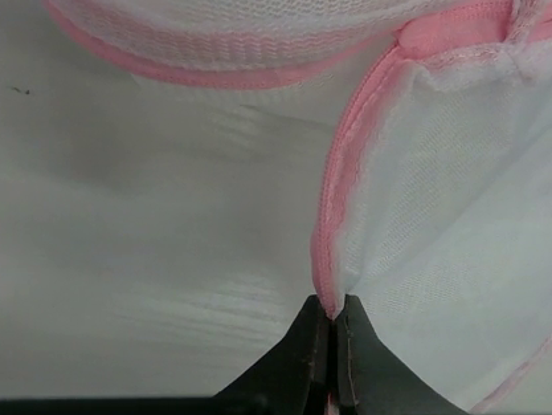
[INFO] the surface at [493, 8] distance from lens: 13.9 cm
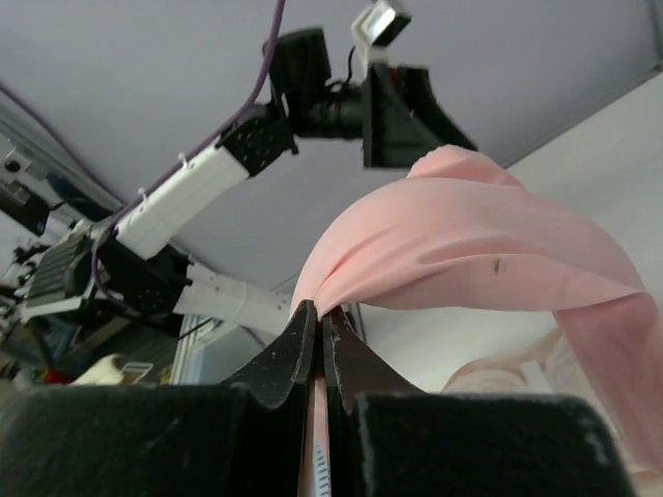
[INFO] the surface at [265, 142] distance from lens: 46.4 cm
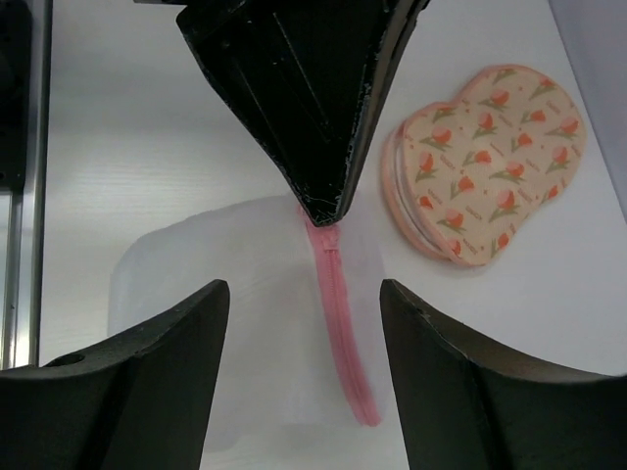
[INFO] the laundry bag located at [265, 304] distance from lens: 36.4 cm
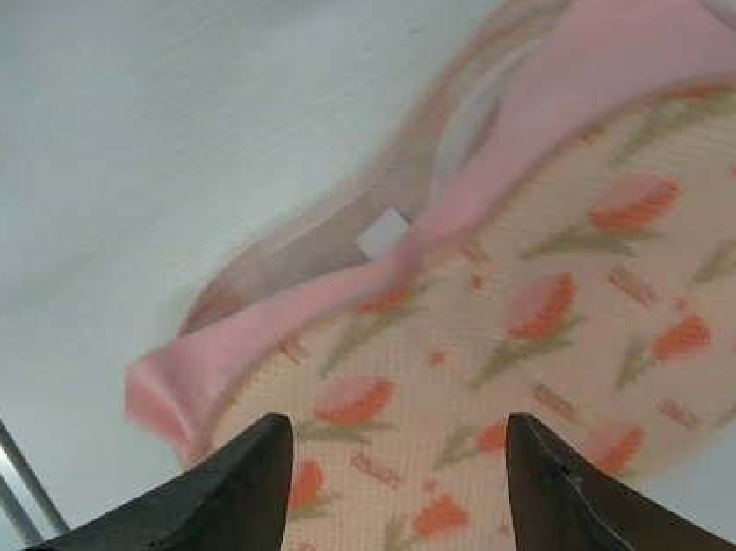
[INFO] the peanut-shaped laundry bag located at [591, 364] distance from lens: 25.3 cm
